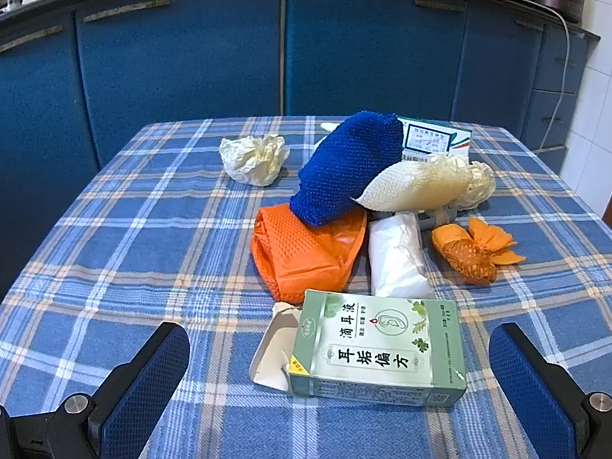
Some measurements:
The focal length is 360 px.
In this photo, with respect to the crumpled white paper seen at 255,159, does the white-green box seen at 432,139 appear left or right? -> right
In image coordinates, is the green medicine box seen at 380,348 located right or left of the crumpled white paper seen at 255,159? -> right
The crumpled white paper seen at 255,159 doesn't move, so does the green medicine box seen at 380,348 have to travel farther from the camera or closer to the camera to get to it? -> farther
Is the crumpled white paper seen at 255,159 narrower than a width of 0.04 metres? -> nope
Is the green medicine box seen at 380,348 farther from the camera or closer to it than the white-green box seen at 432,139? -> closer
